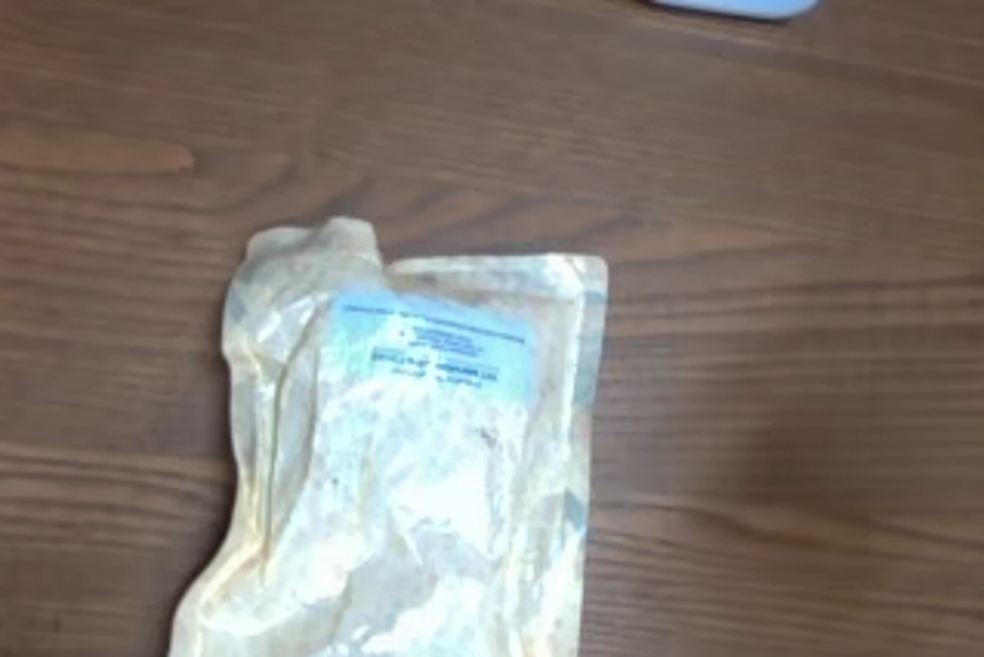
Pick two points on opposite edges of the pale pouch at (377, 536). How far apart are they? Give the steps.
Actual size ≈ 13.0 cm
Opposite edges: (231, 529), (582, 548)
Size in pixels = sqrt((582 - 231)^2 + (548 - 529)^2) = 352 px
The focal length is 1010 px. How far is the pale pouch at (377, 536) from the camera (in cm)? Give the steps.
Depth = focal length * actual size / size in pixels = 1010 * 13.0 / 352 = 37.3 cm
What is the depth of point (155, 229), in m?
0.381
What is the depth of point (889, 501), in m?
0.435
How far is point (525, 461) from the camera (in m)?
0.375
